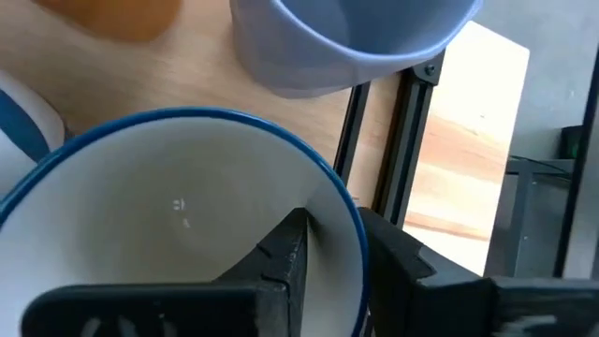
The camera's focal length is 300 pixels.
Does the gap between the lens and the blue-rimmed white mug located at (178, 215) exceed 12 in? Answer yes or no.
no
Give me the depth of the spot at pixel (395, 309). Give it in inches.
3
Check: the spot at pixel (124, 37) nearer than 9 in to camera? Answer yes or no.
yes
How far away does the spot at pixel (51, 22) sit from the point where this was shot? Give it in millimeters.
146
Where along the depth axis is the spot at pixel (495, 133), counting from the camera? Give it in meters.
0.29
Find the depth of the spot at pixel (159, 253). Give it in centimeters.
13
